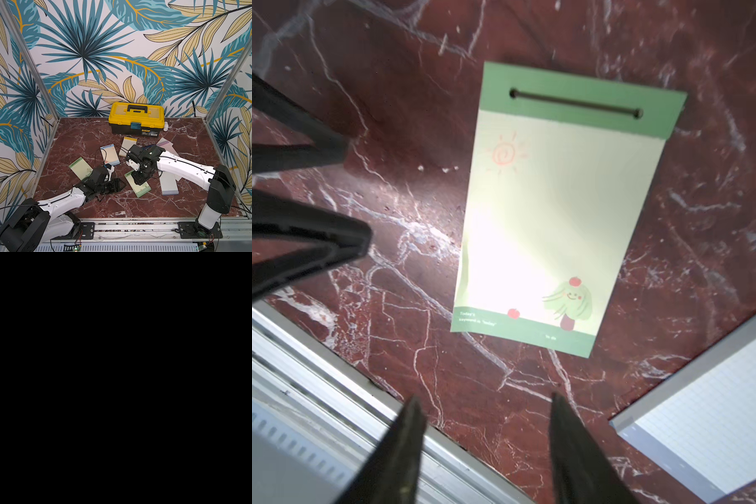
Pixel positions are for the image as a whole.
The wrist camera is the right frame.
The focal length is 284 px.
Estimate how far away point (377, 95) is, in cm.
16.1
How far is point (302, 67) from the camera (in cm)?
16.1
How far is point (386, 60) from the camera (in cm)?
15.4
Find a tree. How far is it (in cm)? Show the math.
Location: (570, 302)
Edge pixels: (557, 287), (584, 320)
Size in pixels = sqrt((584 - 557)**2 + (320 - 287)**2) = 43 px
True size ~ 2.6 cm
Depth = focal length * true size / size in pixels = 284 * 2.6 / 43 = 17.2 cm
